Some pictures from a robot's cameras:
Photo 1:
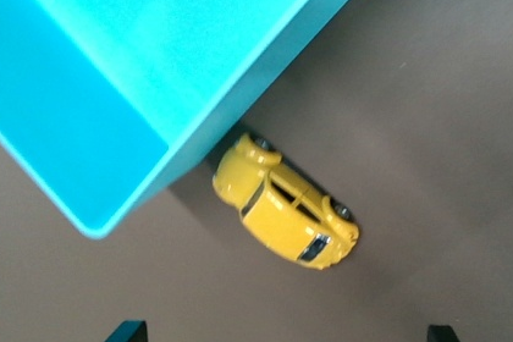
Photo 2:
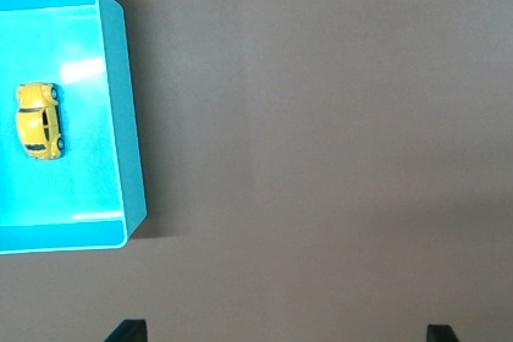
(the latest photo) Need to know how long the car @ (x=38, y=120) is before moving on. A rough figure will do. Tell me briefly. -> Approximately 101 mm.
